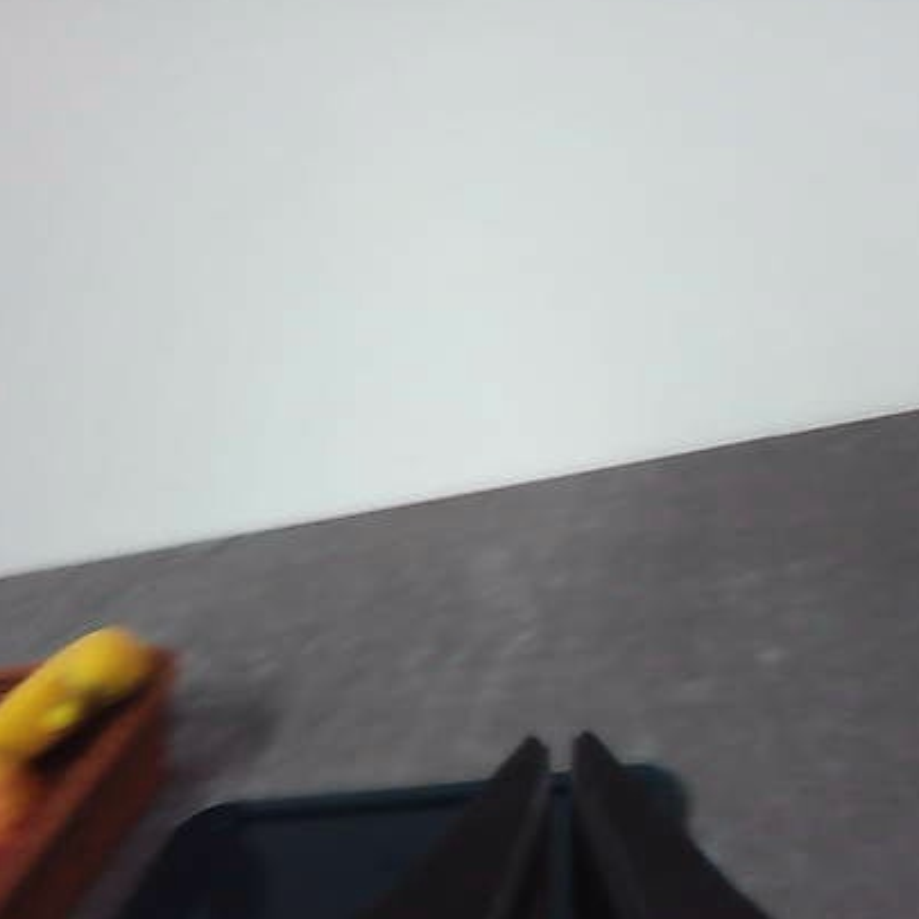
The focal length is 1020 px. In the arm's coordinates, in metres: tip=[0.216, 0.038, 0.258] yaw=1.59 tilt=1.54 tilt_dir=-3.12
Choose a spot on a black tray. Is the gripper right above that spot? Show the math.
Black tray: pixel (268, 892)
Where the gripper would land: below the picture
Offset right in the picture ≈ -0.208 m
Offset up in the picture ≈ 0.270 m
Picture right, in the arm's axes = (cos(yaw), sin(yaw)) = (cos(1.59), sin(1.59)) = (-0.019, 1.000)
Picture up, in the arm's axes = (-sin(yaw), cos(yaw)) = (-1.000, -0.019)
Move = offset right · picture right + offset up · picture up = -0.208 · (-0.019, 1.000) + 0.270 · (-1.000, -0.019) = (-0.266, -0.213) m
Target = tip + move = (0.216, 0.038) + (-0.266, -0.213) = (-0.050, -0.175) m
Distance to move = √((-0.266)² + (-0.213)²) = 0.341 m
Lined up (within 0.02 m)? 0.341 ≥ 0.02, so no
